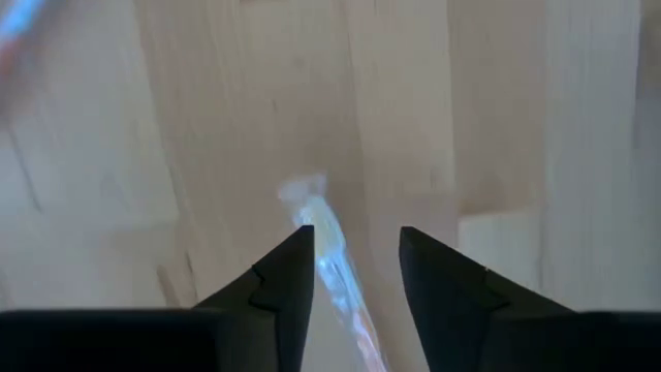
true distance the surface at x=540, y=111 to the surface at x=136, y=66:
19.4 cm
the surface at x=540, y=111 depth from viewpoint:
16.5 cm
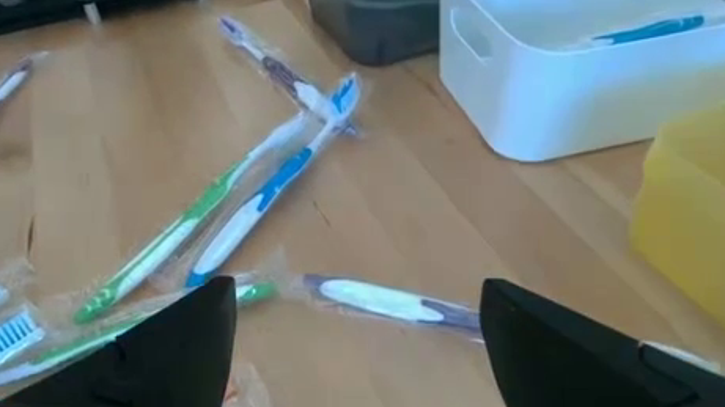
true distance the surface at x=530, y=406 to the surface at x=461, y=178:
24.1 cm
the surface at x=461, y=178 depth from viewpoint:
32.3 cm
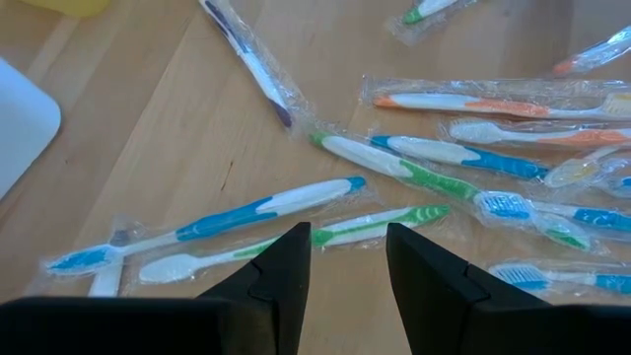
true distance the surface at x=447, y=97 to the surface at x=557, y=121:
7.8 cm
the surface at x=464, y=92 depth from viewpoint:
22.5 cm
